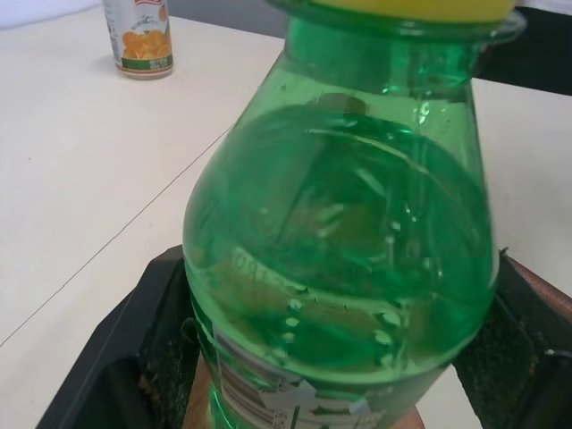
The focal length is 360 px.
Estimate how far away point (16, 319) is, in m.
0.171
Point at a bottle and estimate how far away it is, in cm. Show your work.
Position in the image: (138, 22)
Opposite edges: (110, 41), (170, 35)
Size in pixels = sqrt((170 - 110)^2 + (41 - 35)^2) = 60 px
Actual size ≈ 6.5 cm
Distance = focal length * actual size / size in pixels = 360 * 6.5 / 60 = 39.0 cm
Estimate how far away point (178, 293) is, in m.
0.070
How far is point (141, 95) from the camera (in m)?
0.376
